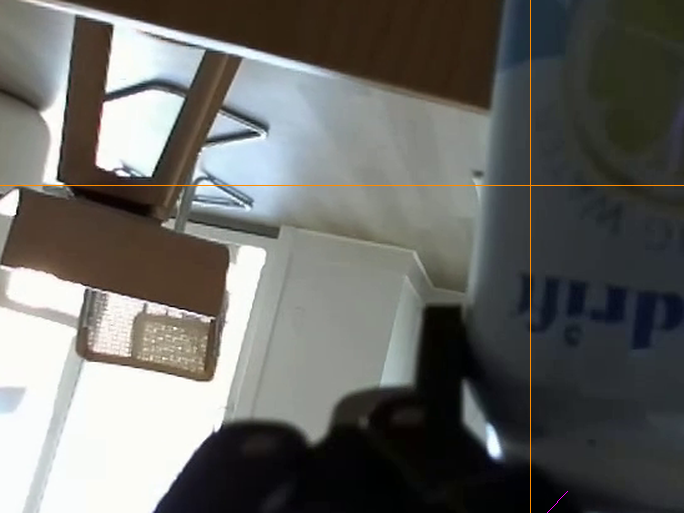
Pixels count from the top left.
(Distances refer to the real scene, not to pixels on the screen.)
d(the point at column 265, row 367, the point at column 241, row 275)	2.0 feet
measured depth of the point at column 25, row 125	11.7 feet
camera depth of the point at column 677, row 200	0.4 feet
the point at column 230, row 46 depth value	1.1 feet
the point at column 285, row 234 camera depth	16.3 feet
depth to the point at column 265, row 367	15.8 feet
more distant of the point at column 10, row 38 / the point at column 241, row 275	The point at column 241, row 275
